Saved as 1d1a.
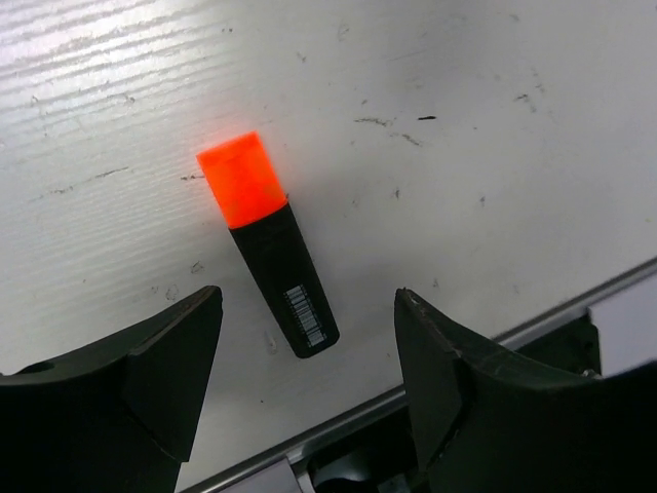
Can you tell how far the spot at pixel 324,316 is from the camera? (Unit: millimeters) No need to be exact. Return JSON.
{"answer_mm": 189}
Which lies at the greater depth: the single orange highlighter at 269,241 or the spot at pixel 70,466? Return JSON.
{"answer": "single orange highlighter at 269,241"}
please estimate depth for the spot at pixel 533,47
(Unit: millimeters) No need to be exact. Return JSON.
{"answer_mm": 200}
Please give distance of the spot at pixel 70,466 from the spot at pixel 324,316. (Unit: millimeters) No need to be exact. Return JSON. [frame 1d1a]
{"answer_mm": 131}
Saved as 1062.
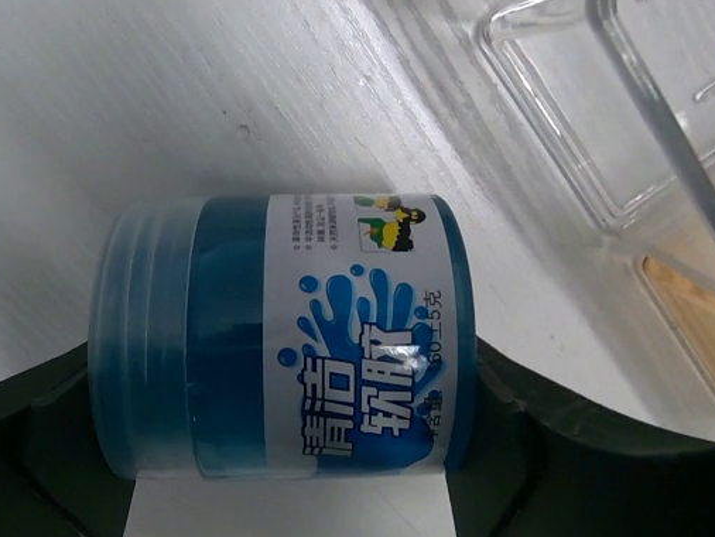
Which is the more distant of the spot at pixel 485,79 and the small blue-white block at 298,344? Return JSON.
{"answer": "spot at pixel 485,79"}
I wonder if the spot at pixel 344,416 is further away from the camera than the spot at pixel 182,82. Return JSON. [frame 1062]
{"answer": false}
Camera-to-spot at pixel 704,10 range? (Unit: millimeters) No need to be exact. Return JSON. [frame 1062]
{"answer_mm": 148}
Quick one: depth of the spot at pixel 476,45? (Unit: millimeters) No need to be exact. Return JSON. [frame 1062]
{"answer_mm": 144}
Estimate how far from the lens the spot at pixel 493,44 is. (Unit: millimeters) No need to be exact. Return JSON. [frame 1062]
{"answer_mm": 145}
